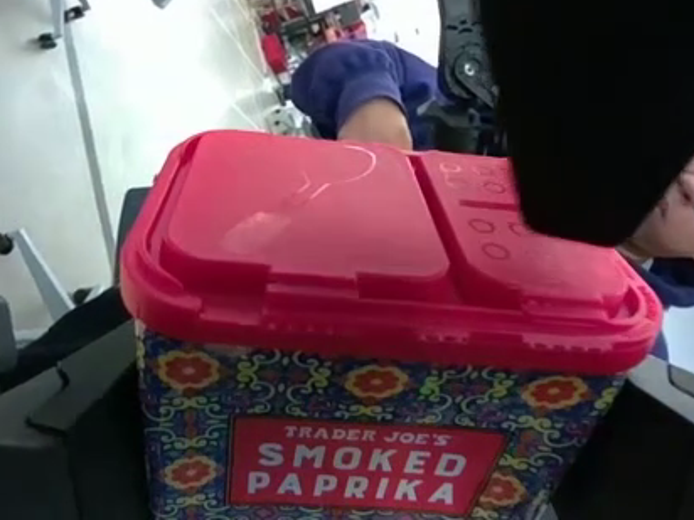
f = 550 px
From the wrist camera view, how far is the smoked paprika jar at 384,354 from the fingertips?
4.8 centimeters
